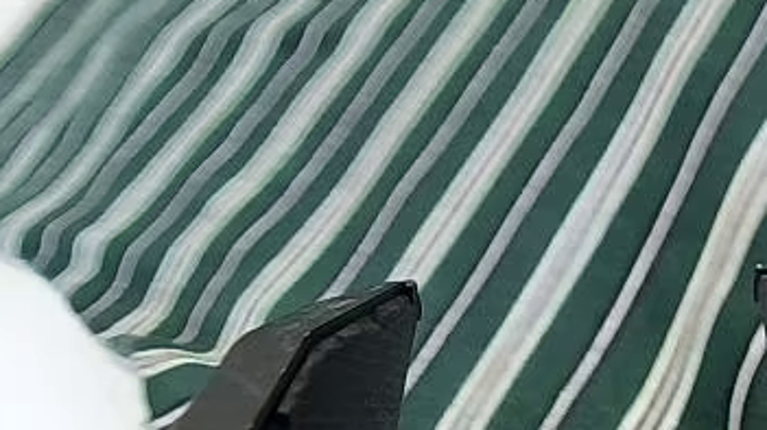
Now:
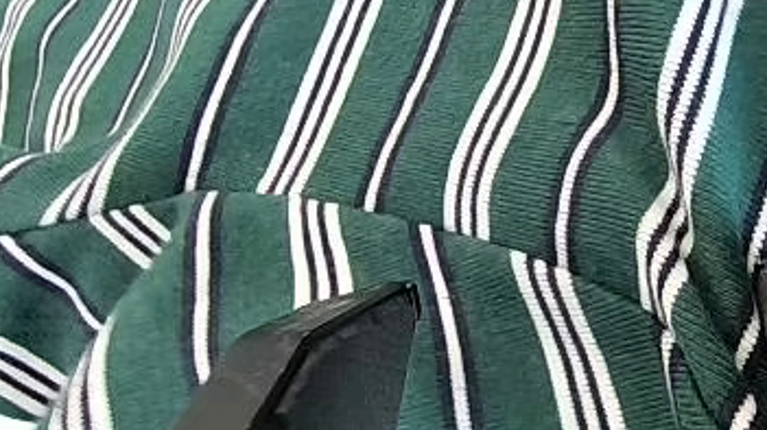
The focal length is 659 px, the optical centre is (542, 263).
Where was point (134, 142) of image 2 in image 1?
hidden
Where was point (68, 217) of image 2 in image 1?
out of view
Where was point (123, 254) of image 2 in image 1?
out of view
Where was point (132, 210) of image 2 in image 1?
out of view
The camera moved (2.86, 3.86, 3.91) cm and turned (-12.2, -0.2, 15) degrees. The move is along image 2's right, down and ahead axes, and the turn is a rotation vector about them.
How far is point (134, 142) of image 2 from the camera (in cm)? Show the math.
In image 1: hidden, so can't triangulate
Depth ~ 15.0 cm
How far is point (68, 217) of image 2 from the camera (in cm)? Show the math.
In image 1: out of view, so can't triangulate
Depth ~ 14.9 cm
